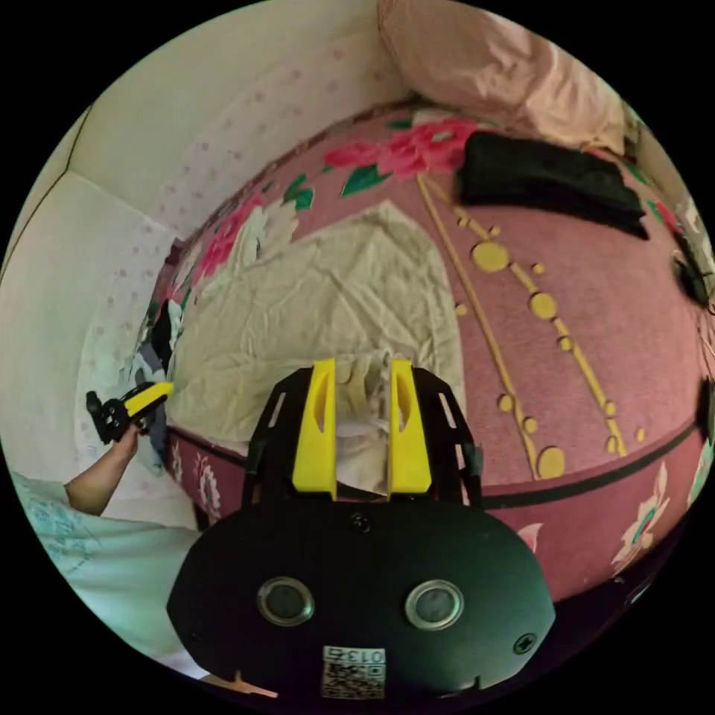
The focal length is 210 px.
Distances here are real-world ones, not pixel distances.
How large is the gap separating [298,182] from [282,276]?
597 millimetres

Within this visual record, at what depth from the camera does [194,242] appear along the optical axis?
1.39 meters

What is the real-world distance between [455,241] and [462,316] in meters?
0.14

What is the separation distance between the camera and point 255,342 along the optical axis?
0.42 m

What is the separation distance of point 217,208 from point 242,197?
608 millimetres

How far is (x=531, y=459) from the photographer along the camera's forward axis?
0.574ft

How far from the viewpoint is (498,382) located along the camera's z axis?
216mm

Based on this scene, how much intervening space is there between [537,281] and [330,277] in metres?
0.34

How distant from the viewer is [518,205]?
0.784ft

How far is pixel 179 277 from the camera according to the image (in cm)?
123.5

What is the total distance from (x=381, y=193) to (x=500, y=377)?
0.48 metres

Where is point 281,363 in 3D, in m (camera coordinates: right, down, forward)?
(-0.139, 0.000, 0.363)

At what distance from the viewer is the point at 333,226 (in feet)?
1.37

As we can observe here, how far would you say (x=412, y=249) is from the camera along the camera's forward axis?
0.30 metres

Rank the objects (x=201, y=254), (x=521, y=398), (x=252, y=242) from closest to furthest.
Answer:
(x=521, y=398) < (x=252, y=242) < (x=201, y=254)

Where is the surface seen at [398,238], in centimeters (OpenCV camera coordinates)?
(6.9, -21.7, 32.2)

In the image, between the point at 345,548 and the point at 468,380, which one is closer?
the point at 345,548

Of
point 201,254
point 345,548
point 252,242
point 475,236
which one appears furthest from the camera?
point 201,254

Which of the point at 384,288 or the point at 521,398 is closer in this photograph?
the point at 521,398

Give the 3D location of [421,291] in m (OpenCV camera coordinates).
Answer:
(0.088, -0.102, 0.276)

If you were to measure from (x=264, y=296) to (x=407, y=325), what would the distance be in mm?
359

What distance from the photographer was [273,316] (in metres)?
0.41

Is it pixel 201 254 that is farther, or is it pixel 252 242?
pixel 201 254
